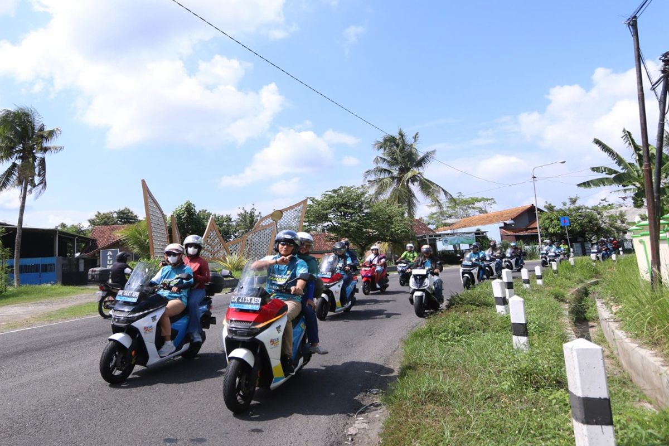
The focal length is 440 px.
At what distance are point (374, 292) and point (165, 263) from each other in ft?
27.9

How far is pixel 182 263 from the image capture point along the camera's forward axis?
19.0 feet

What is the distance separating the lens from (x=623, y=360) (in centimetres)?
446

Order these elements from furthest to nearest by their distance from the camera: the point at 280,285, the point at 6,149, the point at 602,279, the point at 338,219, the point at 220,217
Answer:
the point at 220,217 → the point at 338,219 → the point at 6,149 → the point at 602,279 → the point at 280,285

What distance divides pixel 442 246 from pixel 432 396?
3698cm

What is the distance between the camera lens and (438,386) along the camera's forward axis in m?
3.91

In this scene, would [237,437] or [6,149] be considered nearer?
[237,437]

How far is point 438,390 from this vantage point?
12.7 ft

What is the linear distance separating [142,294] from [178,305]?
0.48 m

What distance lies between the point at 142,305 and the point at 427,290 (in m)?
5.23

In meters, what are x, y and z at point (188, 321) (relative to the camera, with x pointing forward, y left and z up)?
(5.61, 1.87, -1.27)

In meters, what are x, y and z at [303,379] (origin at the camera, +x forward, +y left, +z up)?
(5.00, 0.35, -1.78)

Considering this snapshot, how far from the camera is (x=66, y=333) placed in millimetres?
8273

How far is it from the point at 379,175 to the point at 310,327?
3168cm

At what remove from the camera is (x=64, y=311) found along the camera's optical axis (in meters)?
12.3

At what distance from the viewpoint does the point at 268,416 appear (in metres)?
3.92

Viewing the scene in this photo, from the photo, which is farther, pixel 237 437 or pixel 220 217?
pixel 220 217

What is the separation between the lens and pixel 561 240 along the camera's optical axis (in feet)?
125

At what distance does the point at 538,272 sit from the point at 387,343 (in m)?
6.93

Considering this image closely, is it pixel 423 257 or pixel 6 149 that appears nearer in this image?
pixel 423 257

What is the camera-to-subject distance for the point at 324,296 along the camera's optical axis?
872cm

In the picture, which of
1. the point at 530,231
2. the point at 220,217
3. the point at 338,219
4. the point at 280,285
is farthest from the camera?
the point at 220,217

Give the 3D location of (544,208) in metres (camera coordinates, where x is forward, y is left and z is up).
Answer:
(45.44, -21.78, 1.53)
